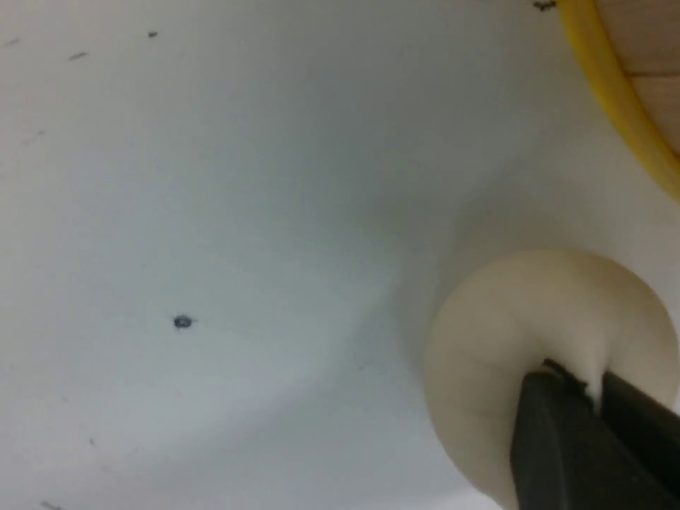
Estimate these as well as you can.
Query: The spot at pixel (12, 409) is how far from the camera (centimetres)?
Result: 14.8
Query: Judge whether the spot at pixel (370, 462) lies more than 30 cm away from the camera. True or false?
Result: False.
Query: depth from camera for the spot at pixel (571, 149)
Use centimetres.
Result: 13.7
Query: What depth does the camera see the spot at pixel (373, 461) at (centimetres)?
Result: 15.4
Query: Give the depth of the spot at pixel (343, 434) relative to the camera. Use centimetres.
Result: 15.2
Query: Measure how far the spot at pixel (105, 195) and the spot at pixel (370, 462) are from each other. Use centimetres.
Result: 8.7
